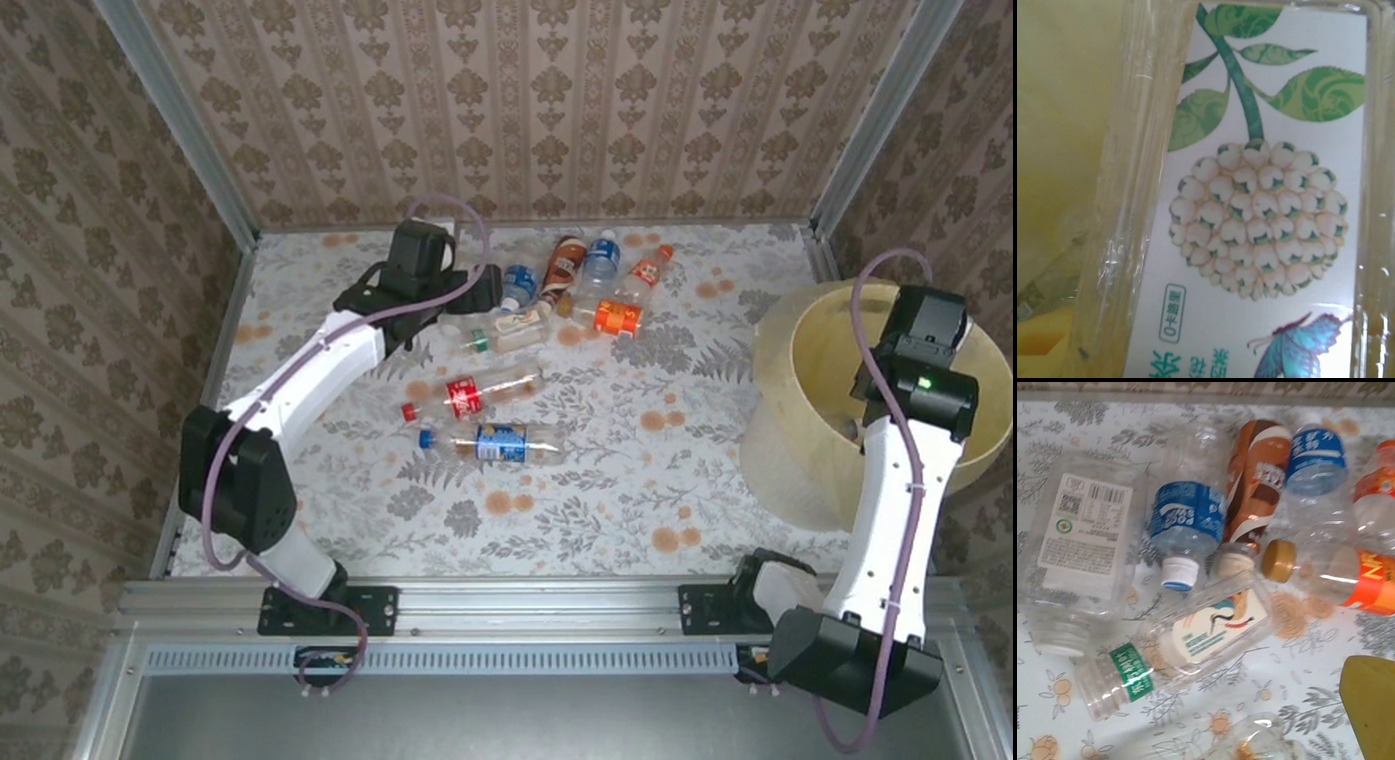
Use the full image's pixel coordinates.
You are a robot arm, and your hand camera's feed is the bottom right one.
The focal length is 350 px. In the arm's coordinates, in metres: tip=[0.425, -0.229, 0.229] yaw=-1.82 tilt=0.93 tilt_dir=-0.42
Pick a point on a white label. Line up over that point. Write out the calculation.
White label: pixel (1083, 550)
Going straight down, the gripper lands at: (1116, 700)
Error right in the image ≈ -0.031 m
Error up in the image ≈ 0.107 m
Image right, in the arm's axes = (cos(yaw), sin(yaw)) = (cos(-1.82), sin(-1.82)) = (-0.247, -0.969)
Image up, in the arm's axes = (-sin(yaw), cos(yaw)) = (0.969, -0.247)
Move = error right × image right + error up × image up = -0.031 × (-0.247, -0.969) + 0.107 × (0.969, -0.247) = (0.111, 0.004) m
Goal = tip + move = (0.425, -0.229) + (0.111, 0.004) = (0.536, -0.225) m
Distance to move = √(0.111² + 0.004²) = 0.111 m
Lined up before the move (within 0.02 m)? 0.111 ≥ 0.02, so no
